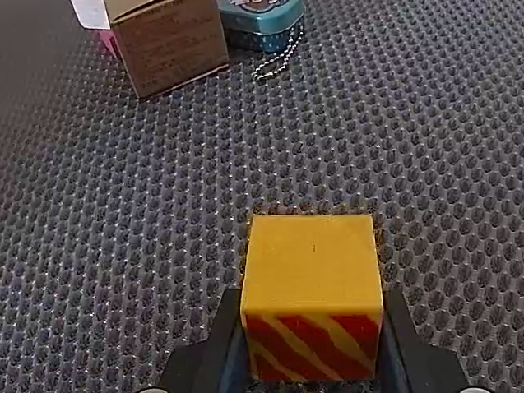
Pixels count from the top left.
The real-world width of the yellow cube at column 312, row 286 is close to 2.8 cm.
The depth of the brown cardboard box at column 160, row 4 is 18.2 cm.
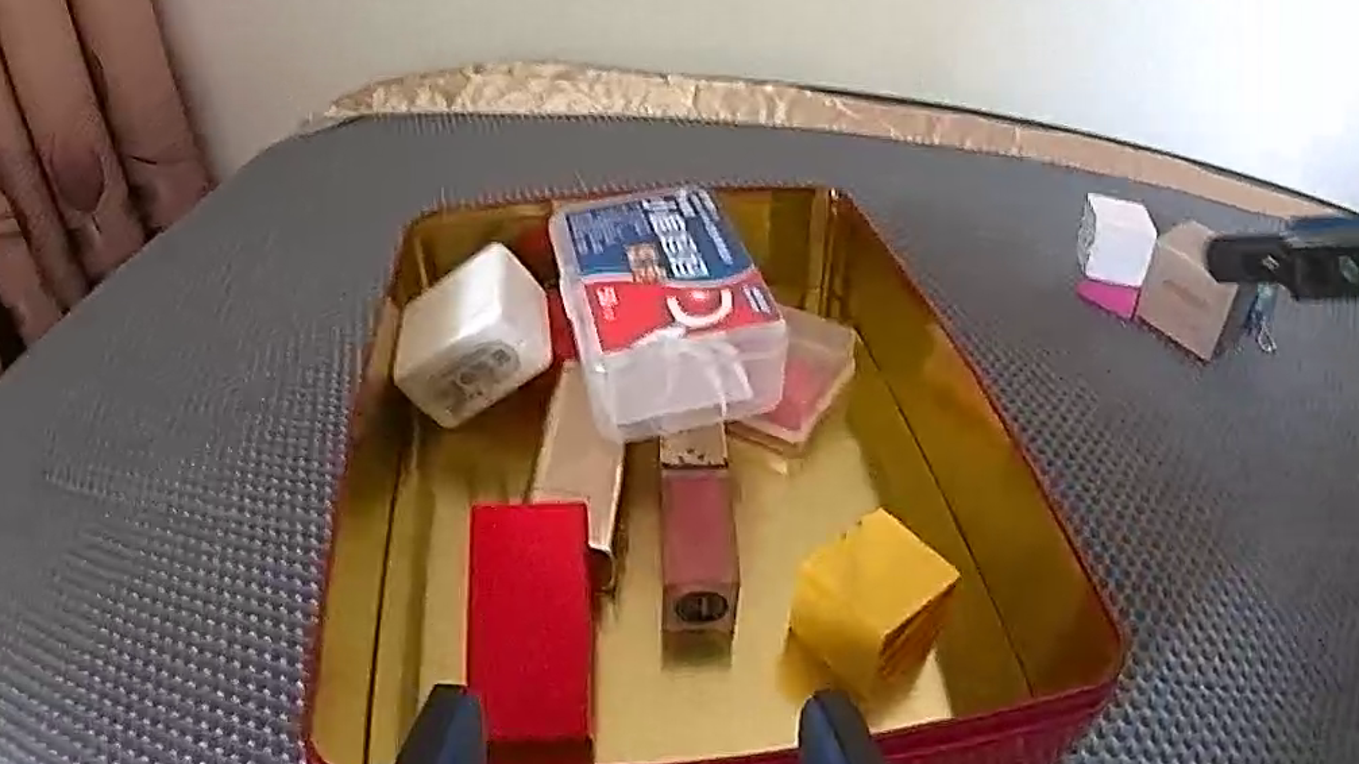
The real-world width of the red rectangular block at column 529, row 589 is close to 3.2 cm.
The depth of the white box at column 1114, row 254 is 32.3 cm.
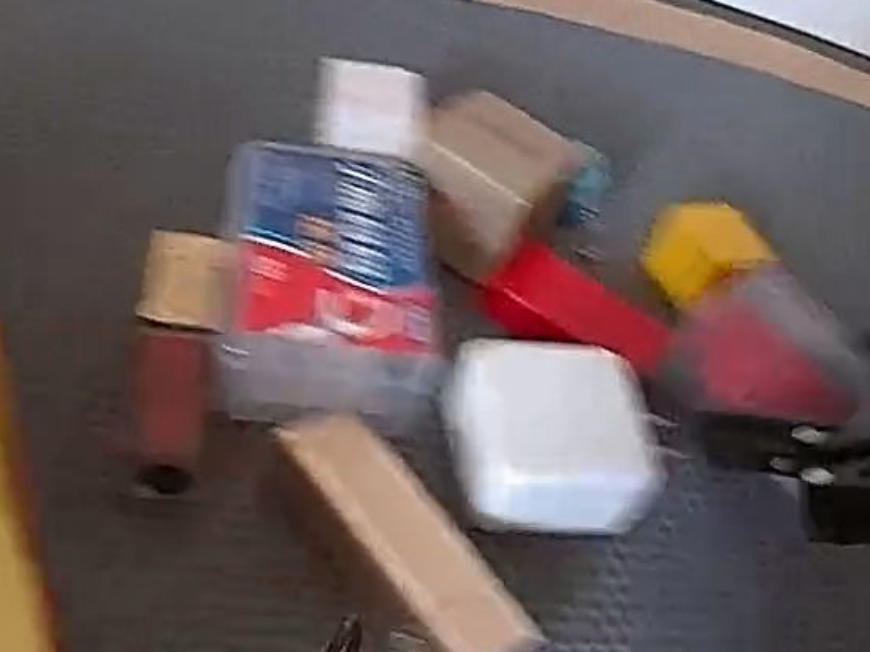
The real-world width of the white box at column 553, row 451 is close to 5.8 cm.
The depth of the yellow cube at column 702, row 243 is 33.5 cm.
